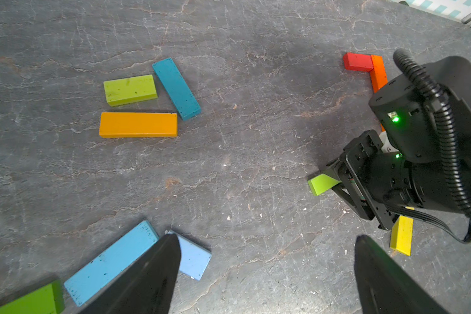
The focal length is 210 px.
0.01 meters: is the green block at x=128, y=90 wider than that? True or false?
True

